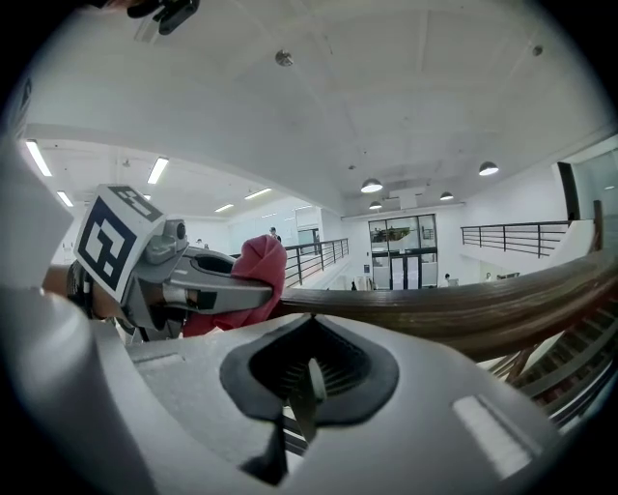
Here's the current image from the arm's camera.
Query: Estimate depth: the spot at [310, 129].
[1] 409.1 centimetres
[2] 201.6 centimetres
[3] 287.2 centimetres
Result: 3
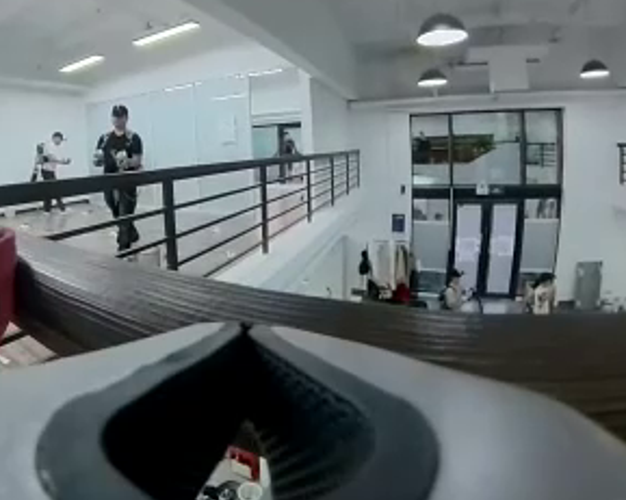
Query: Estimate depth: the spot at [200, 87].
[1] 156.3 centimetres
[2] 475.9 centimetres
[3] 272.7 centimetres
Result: 2
